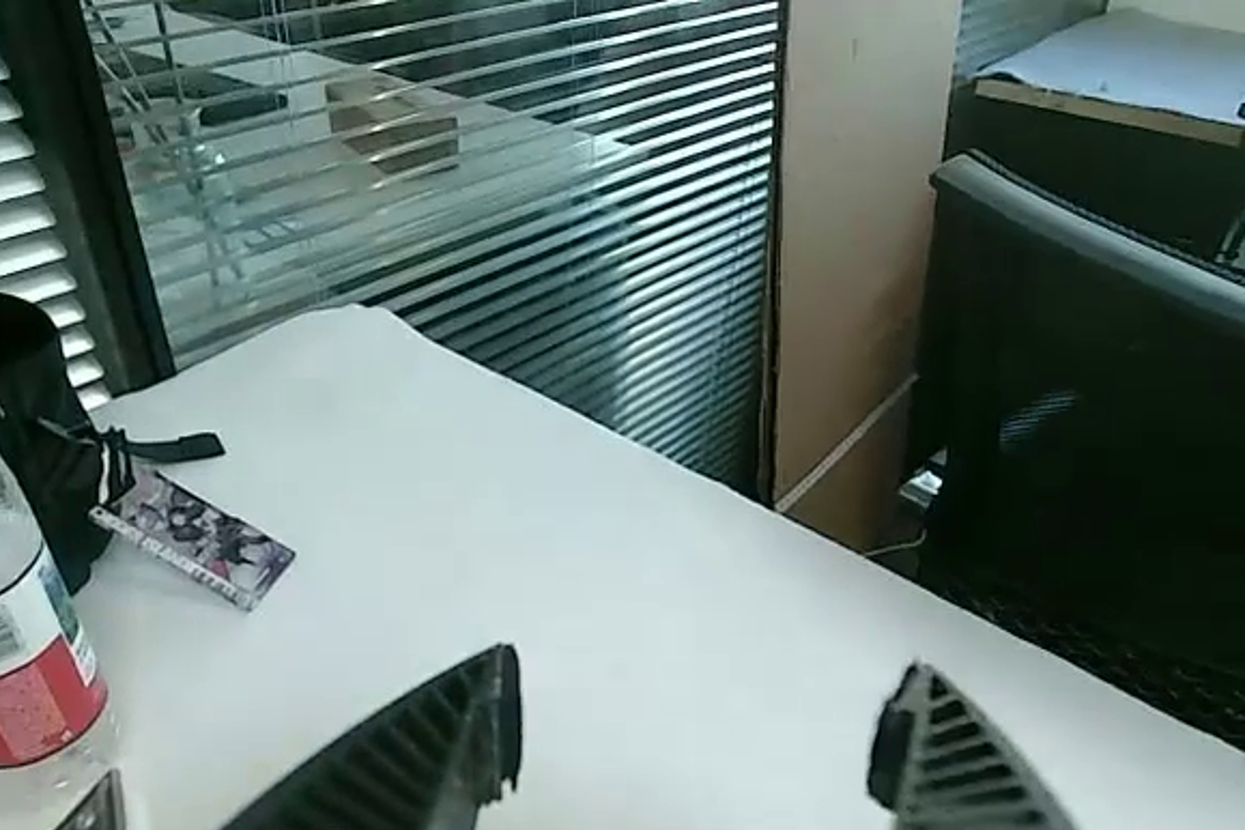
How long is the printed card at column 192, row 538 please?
9 centimetres
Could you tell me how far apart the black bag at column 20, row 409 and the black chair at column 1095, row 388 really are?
56 centimetres
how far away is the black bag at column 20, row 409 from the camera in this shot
46 centimetres
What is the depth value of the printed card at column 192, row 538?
53 centimetres
